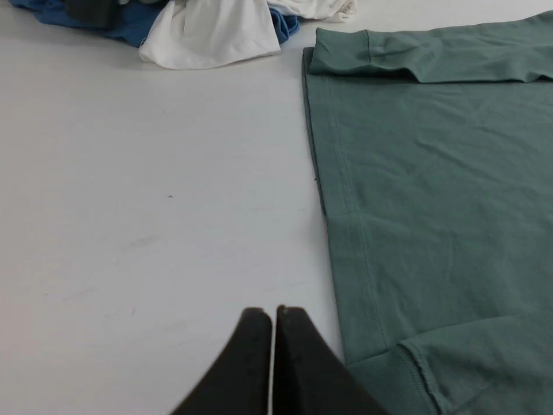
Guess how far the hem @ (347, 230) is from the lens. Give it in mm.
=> 336mm.
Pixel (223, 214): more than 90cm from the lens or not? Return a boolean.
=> False
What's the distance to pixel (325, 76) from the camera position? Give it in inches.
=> 20.2in.
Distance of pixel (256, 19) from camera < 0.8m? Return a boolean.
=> True
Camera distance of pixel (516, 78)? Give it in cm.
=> 49.5cm.
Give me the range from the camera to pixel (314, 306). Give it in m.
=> 0.290m.
